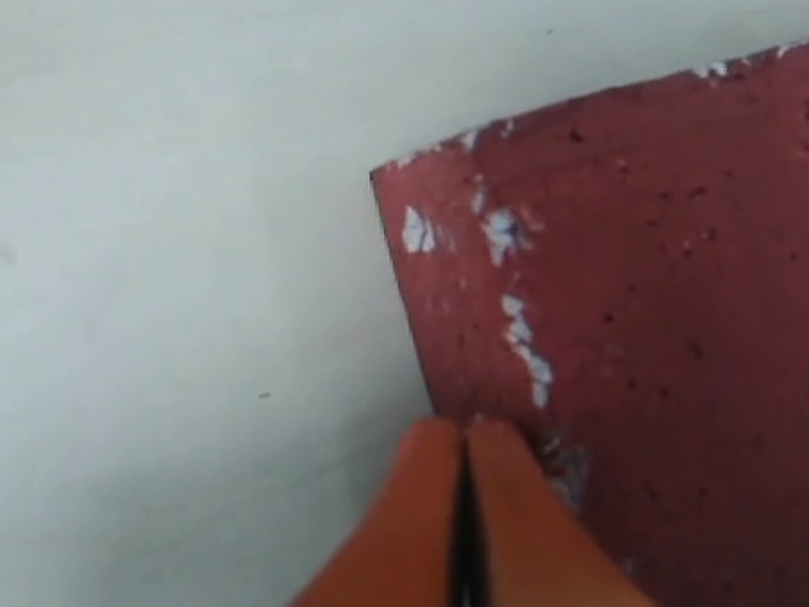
Shift needed to aim at the speckled brick at x=736, y=281, excluding any forward motion? -> 36 mm to the right, then 27 mm up
Forward gap along the approach axis between gripper tips and the speckled brick at x=736, y=281? -> 8 mm
